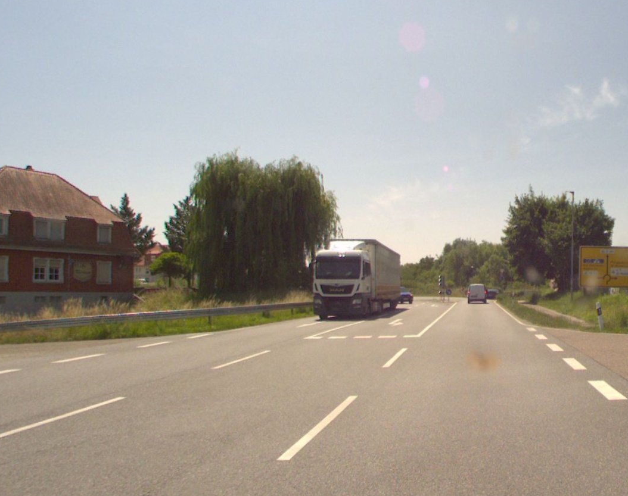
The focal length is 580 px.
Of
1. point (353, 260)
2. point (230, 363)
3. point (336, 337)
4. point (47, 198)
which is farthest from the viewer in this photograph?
point (47, 198)

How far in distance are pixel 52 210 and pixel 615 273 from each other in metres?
48.3

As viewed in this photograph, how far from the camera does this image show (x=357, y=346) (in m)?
14.7

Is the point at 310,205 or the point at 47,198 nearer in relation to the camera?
the point at 310,205

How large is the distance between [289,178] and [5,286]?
23909mm

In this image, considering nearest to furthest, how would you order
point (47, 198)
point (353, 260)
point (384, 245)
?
1. point (353, 260)
2. point (384, 245)
3. point (47, 198)

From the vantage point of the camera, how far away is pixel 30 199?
58547 millimetres

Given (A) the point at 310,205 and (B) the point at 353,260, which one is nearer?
(B) the point at 353,260

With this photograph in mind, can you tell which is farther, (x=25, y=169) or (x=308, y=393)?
(x=25, y=169)

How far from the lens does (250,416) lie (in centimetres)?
731

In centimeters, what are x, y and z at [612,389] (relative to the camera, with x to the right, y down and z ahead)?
(414, 196, 726)

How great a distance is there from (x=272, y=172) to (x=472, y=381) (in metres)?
47.8

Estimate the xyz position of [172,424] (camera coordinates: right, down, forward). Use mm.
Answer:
(-1496, 1992, 7122)

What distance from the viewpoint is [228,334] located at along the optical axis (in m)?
20.6

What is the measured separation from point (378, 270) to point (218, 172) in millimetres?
28106

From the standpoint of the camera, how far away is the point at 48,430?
7.24 m

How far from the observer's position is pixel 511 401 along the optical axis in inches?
276

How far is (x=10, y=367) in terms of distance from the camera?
45.6 ft

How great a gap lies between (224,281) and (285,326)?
3437 cm

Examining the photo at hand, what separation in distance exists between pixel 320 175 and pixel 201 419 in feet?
157

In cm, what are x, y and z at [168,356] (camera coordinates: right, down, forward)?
(-299, 243, 1403)

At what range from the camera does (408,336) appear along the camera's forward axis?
55.8 feet

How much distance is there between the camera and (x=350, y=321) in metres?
25.8
